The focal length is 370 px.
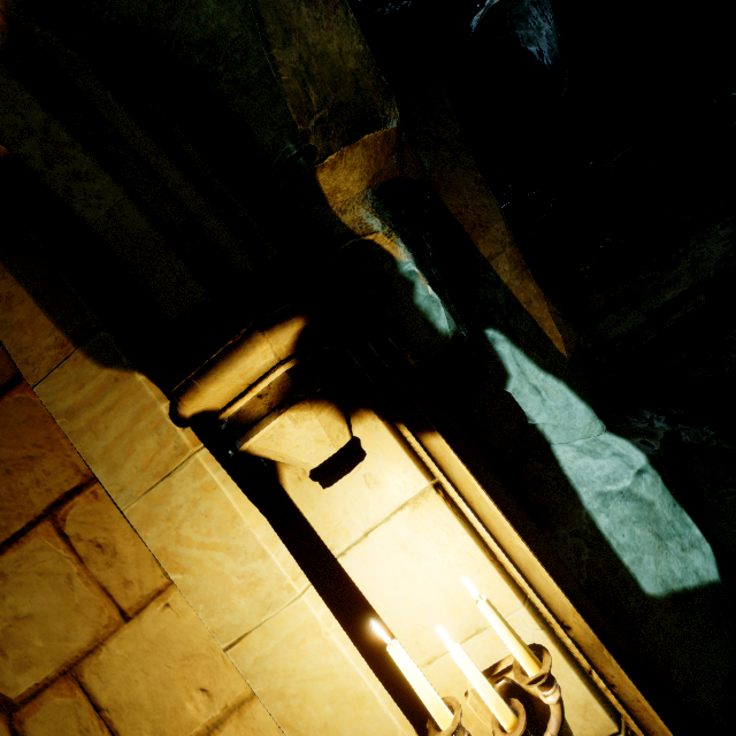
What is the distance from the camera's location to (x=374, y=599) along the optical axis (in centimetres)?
139

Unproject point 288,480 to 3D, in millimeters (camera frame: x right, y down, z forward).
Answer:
(-306, 429, 1408)

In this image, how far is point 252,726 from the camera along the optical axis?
1.45m

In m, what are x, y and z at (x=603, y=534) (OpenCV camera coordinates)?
(1.38, 0.97, 2.16)

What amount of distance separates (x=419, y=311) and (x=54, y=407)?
5.53ft

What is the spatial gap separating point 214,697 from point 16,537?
1008 millimetres

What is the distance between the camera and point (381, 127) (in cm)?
185

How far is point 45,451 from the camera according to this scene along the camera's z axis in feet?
4.89

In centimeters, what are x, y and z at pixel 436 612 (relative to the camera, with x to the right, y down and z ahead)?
(25, 91, 136)

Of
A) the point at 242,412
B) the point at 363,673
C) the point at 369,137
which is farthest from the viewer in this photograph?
the point at 369,137

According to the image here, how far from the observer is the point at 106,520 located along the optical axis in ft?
4.84

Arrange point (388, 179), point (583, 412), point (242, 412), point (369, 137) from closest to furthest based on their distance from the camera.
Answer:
point (242, 412)
point (369, 137)
point (388, 179)
point (583, 412)

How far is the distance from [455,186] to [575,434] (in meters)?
2.01

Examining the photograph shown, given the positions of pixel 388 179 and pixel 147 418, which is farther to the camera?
pixel 388 179

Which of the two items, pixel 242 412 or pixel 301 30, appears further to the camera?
pixel 301 30

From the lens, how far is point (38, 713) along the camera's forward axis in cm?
142

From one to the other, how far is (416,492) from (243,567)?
2.46 ft

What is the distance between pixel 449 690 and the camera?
4.50 ft

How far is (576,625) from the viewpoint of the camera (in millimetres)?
1450

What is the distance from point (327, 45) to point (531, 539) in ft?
8.15

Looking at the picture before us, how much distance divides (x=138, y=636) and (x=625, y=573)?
7.94 ft

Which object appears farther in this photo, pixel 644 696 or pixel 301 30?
pixel 301 30

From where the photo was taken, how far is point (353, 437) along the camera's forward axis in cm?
134
